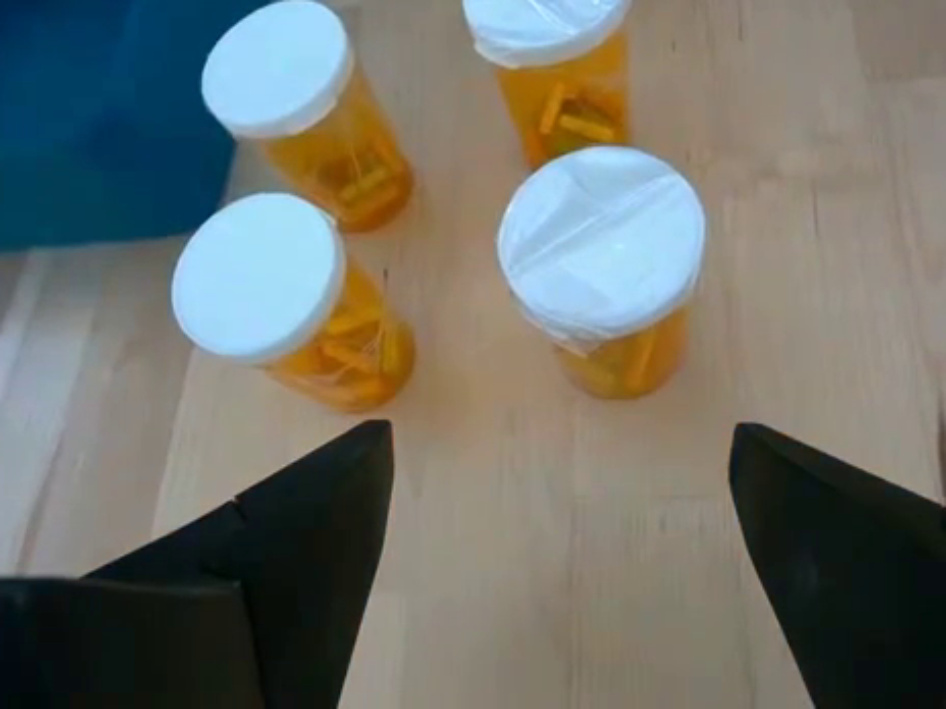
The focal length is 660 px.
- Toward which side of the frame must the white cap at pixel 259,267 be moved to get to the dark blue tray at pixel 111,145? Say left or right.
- Left.
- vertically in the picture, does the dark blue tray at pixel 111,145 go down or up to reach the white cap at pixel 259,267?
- Down.
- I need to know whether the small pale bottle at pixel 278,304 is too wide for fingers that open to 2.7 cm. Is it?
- Yes.
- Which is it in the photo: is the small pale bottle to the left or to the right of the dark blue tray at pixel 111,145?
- Right.
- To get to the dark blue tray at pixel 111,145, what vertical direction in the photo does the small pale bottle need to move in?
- Up.
